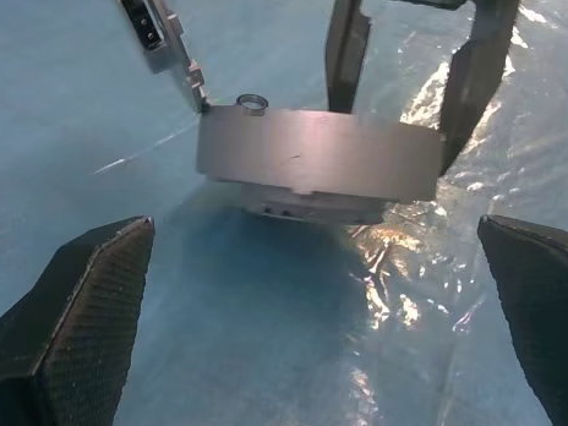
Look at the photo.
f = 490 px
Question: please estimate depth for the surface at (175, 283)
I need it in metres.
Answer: 0.182 m

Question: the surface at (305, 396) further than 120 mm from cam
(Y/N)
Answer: Y

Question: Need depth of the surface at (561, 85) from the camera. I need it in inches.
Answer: 14.7 in

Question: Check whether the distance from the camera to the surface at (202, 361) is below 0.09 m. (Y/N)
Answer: N

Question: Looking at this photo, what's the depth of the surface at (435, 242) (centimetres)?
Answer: 21.8 cm

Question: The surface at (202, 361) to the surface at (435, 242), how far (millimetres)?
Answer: 116 mm

